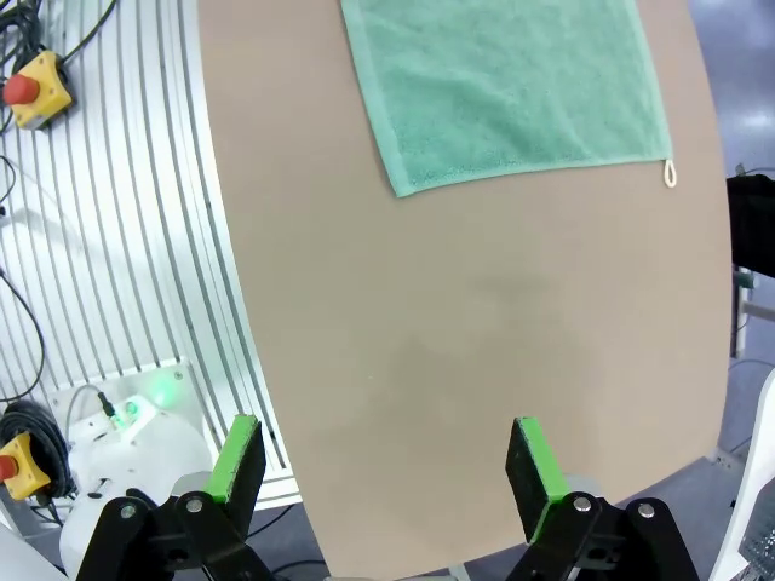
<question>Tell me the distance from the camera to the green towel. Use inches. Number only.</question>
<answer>14.6</answer>
